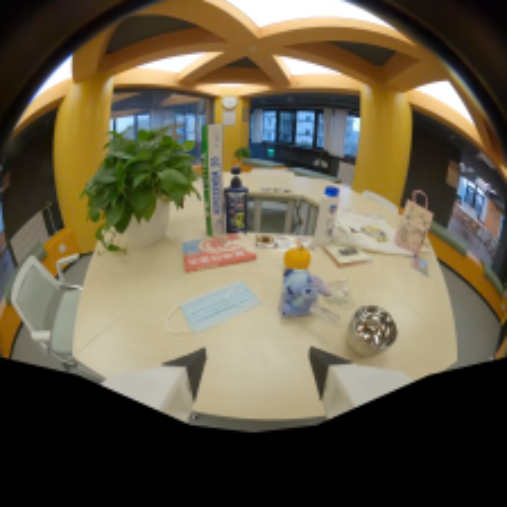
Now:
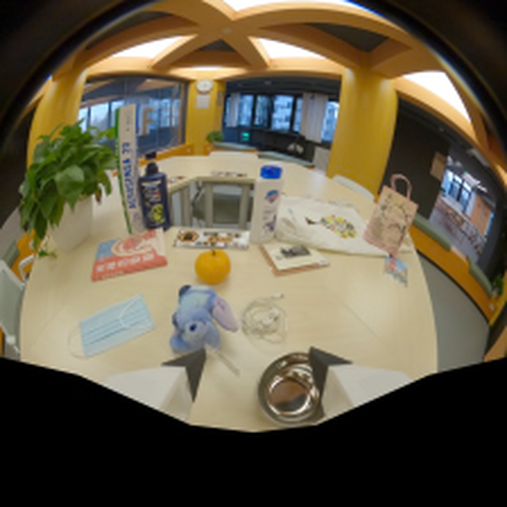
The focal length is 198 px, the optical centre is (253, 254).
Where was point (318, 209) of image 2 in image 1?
[357, 220]
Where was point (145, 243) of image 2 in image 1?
[232, 243]
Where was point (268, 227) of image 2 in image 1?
[327, 233]
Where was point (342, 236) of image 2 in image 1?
[378, 241]
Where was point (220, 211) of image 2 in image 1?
[266, 224]
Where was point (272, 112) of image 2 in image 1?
[295, 127]
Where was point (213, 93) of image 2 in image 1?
[239, 110]
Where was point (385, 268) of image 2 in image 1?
[412, 264]
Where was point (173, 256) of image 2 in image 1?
[258, 254]
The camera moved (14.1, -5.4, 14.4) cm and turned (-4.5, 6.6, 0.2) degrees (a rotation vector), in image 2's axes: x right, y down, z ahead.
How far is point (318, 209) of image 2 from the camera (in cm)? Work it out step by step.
Match in image 1: (357, 220)
Lens distortion: too large to triangulate
Depth ≈ 74.4 cm
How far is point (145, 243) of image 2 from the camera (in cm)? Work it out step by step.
Match in image 1: (232, 243)
Lens distortion: too large to triangulate
Depth ≈ 46.1 cm
